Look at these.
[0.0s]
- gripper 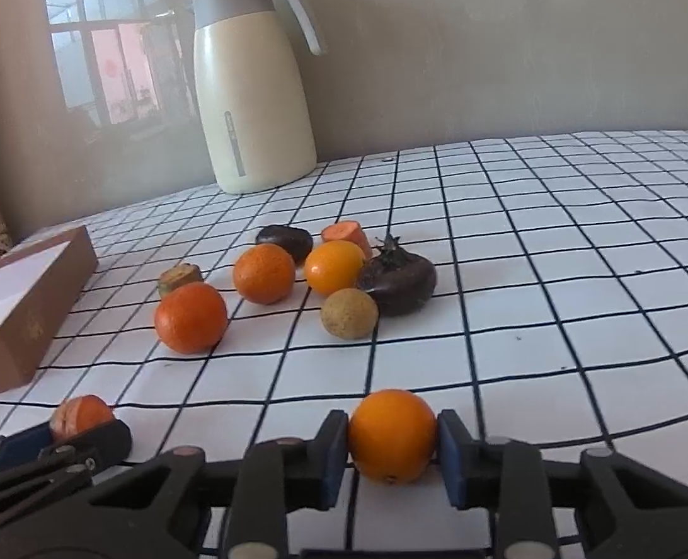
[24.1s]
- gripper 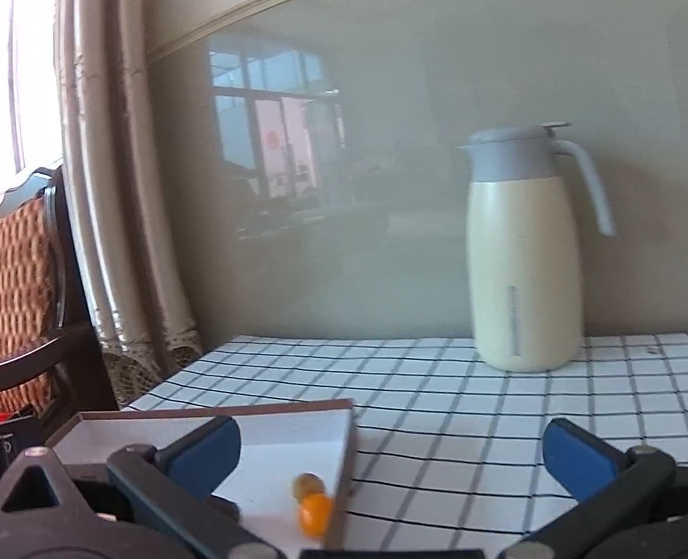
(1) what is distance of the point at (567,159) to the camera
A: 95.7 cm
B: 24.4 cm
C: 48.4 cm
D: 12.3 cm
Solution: C: 48.4 cm
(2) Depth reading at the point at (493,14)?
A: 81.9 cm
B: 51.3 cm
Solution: B: 51.3 cm
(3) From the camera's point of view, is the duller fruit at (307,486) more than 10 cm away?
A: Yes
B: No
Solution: A: Yes
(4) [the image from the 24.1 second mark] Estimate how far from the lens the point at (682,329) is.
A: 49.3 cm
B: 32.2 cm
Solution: A: 49.3 cm
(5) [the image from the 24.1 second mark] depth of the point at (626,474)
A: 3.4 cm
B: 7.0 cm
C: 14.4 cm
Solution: B: 7.0 cm
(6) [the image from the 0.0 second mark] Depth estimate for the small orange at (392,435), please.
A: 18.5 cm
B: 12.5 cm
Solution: B: 12.5 cm
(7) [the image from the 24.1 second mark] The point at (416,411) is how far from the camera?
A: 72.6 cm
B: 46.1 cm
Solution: B: 46.1 cm
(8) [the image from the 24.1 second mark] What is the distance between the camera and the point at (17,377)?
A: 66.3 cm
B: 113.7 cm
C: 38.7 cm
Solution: A: 66.3 cm
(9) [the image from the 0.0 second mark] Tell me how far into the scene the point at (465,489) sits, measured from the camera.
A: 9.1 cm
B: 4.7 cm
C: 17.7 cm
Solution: A: 9.1 cm
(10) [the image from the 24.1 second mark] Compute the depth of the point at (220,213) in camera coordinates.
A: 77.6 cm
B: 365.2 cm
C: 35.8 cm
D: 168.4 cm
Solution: A: 77.6 cm
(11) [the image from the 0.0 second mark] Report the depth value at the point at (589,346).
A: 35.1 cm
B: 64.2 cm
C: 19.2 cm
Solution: C: 19.2 cm
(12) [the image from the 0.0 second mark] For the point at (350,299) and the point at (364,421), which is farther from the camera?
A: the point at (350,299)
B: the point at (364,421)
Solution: A: the point at (350,299)
